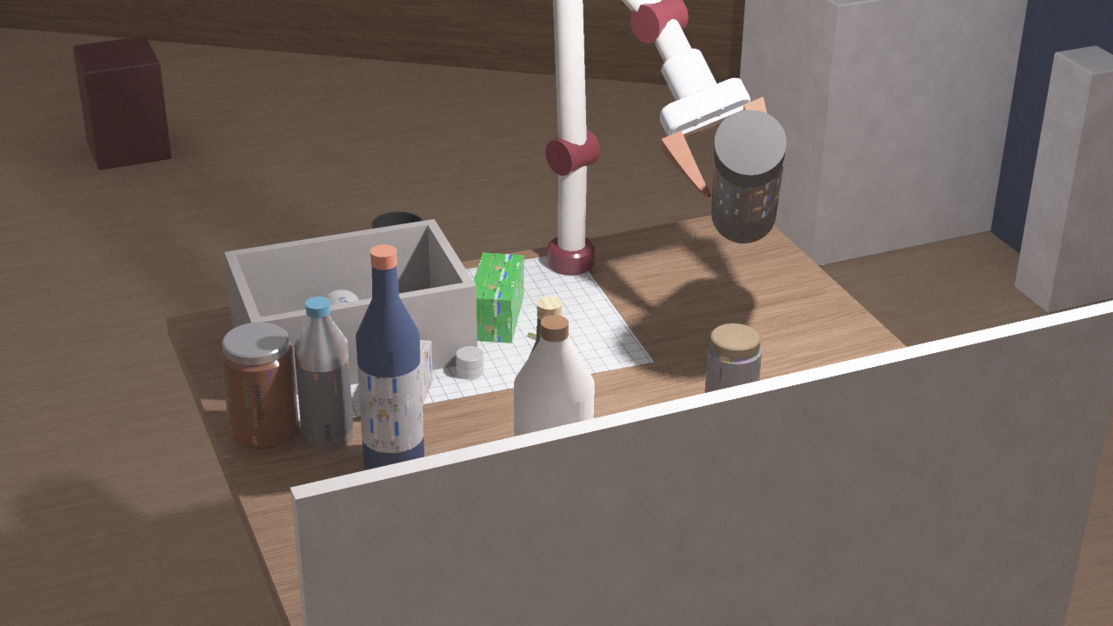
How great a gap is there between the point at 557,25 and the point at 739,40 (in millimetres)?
2739

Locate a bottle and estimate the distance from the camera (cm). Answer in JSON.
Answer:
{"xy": [389, 370], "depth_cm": 198.4}

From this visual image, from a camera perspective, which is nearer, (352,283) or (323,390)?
(323,390)

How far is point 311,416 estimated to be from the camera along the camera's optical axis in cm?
209.2

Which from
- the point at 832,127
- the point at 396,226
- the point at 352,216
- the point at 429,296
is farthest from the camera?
the point at 352,216

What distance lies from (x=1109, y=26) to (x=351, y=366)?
2233 mm

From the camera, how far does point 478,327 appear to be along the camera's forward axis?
2329 mm

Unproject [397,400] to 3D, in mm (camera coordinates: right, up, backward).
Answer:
(-190, -105, -2008)

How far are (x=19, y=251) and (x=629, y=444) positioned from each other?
9.398ft

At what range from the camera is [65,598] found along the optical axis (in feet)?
10.059

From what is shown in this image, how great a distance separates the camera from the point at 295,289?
2.359 meters

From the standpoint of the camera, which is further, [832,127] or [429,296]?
[832,127]

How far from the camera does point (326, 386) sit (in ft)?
6.781

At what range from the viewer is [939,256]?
4.196 m

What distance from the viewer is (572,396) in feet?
5.902

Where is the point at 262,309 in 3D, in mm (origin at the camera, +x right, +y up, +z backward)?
(-413, 5, -2357)

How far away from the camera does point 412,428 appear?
2041 millimetres

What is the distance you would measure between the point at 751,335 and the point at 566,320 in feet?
1.199
